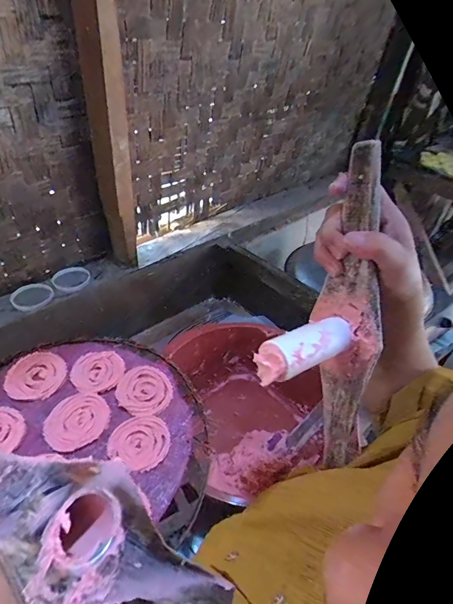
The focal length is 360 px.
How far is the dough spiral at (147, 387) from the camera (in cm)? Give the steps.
Endpoints: (115, 390), (173, 390)
True span ≈ 8.8 cm
Span in the image = 173 - 115 = 58 px
Depth = focal length × true span / span in the image = 360 × 8.8 / 58 = 54.6 cm
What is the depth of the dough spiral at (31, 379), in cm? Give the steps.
Endpoints: (4, 375), (66, 375)
True span ≈ 9.4 cm
Span in the image = 66 - 4 = 62 px
Depth = focal length × true span / span in the image = 360 × 9.4 / 62 = 54.6 cm
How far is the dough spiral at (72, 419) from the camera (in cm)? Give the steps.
Endpoints: (44, 438), (109, 406)
True span ≈ 10.1 cm
Span in the image = √((109 - 44)² + (438 - 406)²) = 72 px
Depth = focal length × true span / span in the image = 360 × 10.1 / 72 = 50.5 cm
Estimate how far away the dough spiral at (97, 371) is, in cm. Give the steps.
Endpoints: (70, 371), (124, 371)
True span ≈ 8.5 cm
Span in the image = 124 - 70 = 54 px
Depth = focal length × true span / span in the image = 360 × 8.5 / 54 = 56.7 cm
